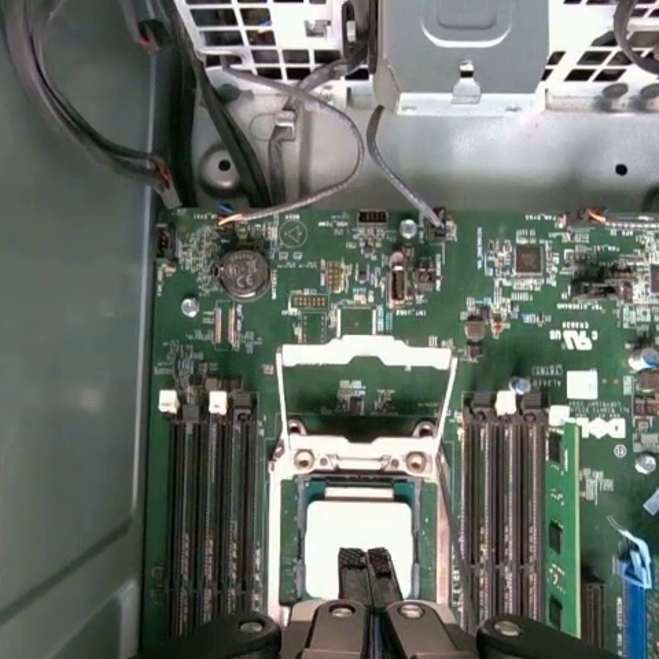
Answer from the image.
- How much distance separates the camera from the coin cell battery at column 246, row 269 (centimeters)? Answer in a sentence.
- Along the camera's viewing axis, the coin cell battery at column 246, row 269 is 23.2 centimeters out.
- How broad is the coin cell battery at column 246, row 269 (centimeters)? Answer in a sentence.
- To grasp the coin cell battery at column 246, row 269, the gripper must open about 2.3 centimeters.
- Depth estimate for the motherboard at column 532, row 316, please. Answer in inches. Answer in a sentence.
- From where the picture was taken, the motherboard at column 532, row 316 is about 9.1 inches away.
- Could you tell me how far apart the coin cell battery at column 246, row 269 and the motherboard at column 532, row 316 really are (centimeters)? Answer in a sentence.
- As the crow flies, the coin cell battery at column 246, row 269 to the motherboard at column 532, row 316 is 12.4 centimeters.
